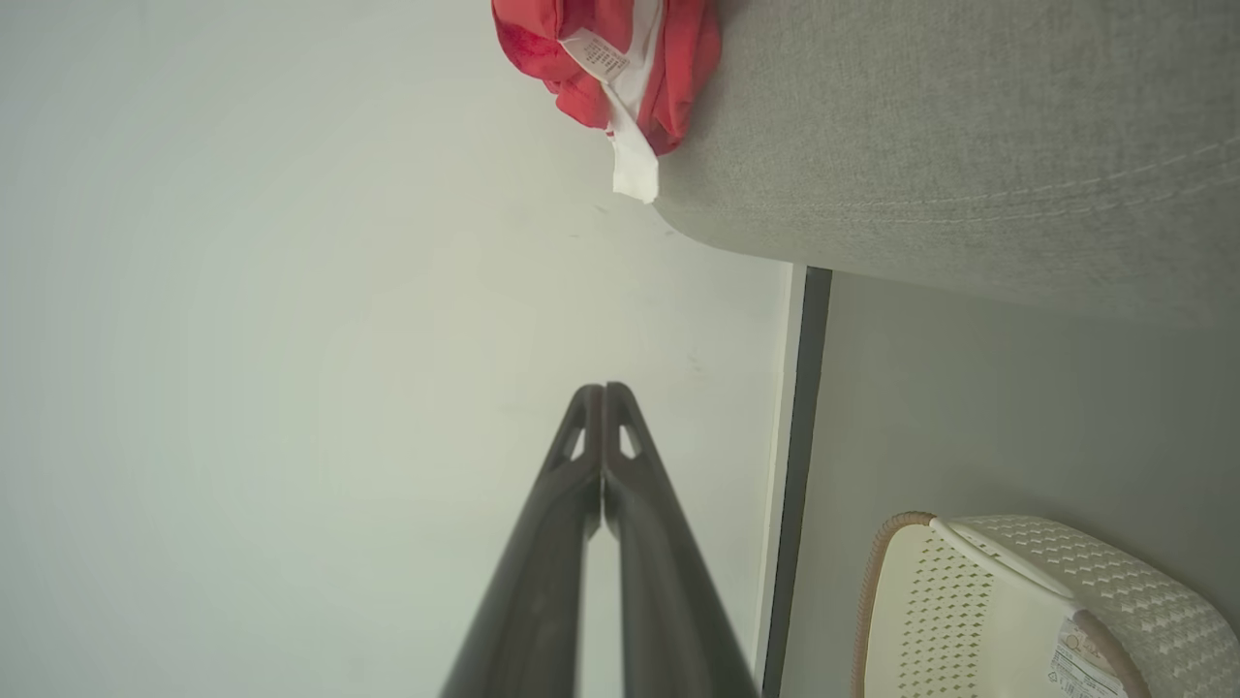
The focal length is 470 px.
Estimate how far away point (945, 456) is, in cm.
49.7
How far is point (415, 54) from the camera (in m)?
0.49
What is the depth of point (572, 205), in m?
0.58
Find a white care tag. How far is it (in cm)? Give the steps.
Location: (587, 47)
Endpoints: (573, 33), (618, 75)
Apparent size = sqrt((618 - 573)**2 + (75 - 33)**2) = 62 px
True size ~ 2.8 cm
Distance from the camera = focal length * true size / apparent size = 470 * 2.8 / 62 = 21.2 cm
